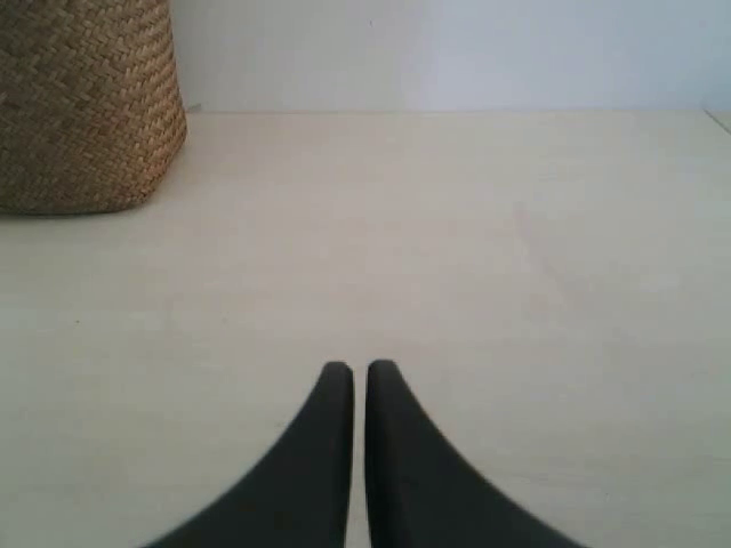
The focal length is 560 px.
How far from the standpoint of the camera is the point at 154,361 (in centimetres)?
35.6

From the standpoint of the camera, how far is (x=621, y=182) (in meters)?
0.526

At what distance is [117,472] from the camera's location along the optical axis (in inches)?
11.56

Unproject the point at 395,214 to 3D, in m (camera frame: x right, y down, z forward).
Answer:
(0.028, -0.032, 0.488)

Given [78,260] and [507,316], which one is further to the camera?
[78,260]

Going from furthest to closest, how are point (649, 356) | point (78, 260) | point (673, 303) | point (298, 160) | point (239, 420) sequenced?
1. point (298, 160)
2. point (78, 260)
3. point (673, 303)
4. point (649, 356)
5. point (239, 420)

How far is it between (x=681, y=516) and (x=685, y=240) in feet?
0.814

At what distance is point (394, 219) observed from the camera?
1.578 ft

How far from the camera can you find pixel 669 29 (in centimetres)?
58.9

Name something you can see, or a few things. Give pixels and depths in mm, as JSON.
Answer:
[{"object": "basket", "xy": [86, 103], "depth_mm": 431}]

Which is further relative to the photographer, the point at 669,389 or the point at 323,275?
the point at 323,275

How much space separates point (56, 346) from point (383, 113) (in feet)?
1.413

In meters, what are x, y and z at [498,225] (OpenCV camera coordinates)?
(0.113, -0.022, 0.471)

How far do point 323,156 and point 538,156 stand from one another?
0.713ft

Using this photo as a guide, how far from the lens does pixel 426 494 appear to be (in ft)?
0.230

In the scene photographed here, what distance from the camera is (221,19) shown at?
604 mm

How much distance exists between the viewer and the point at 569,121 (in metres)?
0.637

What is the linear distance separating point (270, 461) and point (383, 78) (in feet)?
1.972
